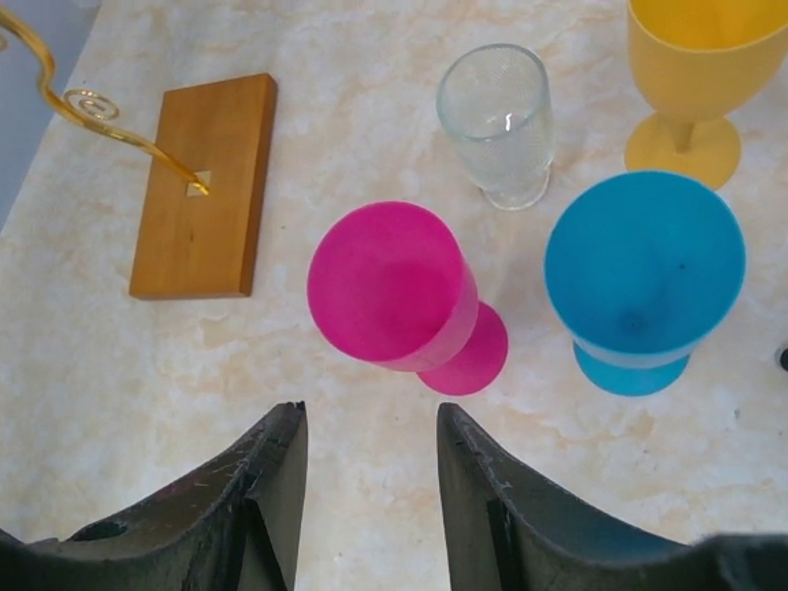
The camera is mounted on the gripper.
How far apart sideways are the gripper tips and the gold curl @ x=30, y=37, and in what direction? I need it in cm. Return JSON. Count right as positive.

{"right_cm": -21.6}

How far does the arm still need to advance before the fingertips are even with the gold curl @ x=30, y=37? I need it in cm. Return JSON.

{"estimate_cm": 29.7}

